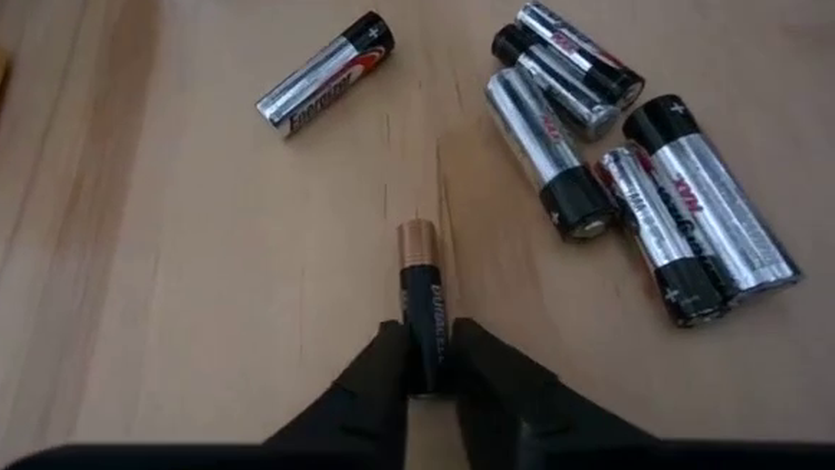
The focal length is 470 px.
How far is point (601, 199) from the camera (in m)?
0.106
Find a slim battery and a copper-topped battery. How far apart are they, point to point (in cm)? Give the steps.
Slim battery: at (693, 174), depth: about 10.1 cm
Copper-topped battery: at (418, 245), depth: about 11.6 cm
Offset in the image plane: about 6.1 cm
Depth offset = 11.6 - 10.1 = 1.5 cm
Distance = sqrt(offset in the image plane^2 + depth offset^2) = sqrt(6.1^2 + 1.5^2) = 6.3 cm
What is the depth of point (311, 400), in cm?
11.6
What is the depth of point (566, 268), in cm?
11.1
